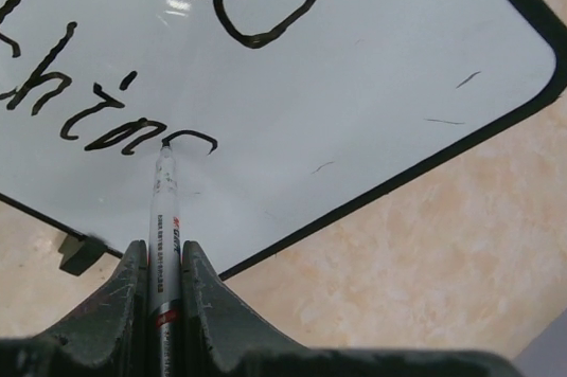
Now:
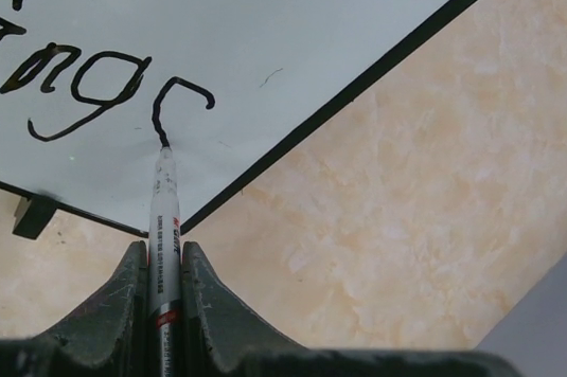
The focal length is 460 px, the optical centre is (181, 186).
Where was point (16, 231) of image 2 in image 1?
[63, 267]
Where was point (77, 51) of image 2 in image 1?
[163, 127]
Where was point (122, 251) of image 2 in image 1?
hidden
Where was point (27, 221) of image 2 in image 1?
[75, 259]
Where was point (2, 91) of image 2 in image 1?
[87, 149]
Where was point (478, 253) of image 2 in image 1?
[470, 319]
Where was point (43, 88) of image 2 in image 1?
[124, 151]
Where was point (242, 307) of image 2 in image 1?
on the gripper
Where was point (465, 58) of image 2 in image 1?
hidden
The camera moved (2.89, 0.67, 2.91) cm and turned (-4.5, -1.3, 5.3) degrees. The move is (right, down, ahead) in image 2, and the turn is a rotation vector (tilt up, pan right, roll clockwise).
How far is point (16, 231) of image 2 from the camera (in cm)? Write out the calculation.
Same point in image 1: (63, 267)
Lens distortion: small
Corrected for the turn = (63, 267) rotated by (4.5, 1.3, -5.3) degrees = (82, 240)
Shift in x = 82 - 16 = 66 px
Pixels from centre = 82 - 181 = -99 px
Depth = (focal length * move right - pixels from centre * move ahead) / shift = (460 * 2.89 - (-99) * 2.91) / 66 = (1329.4 - (-288.09)) / 66 = 1617.49 / 66 = 24.5 cm
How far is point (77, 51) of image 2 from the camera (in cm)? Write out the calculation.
Same point in image 1: (163, 127)
Lens distortion: small
Corrected for the turn = (163, 127) rotated by (4.5, 1.3, -5.3) degrees = (166, 91)
Shift in x = 166 - 77 = 89 px
Pixels from centre = 166 - 181 = -15 px
Depth = (focal length * move right - pixels from centre * move ahead) / shift = (460 * 2.89 - (-15) * 2.91) / 89 = (1329.4 - (-43.65)) / 89 = 1373.05 / 89 = 15.4 cm
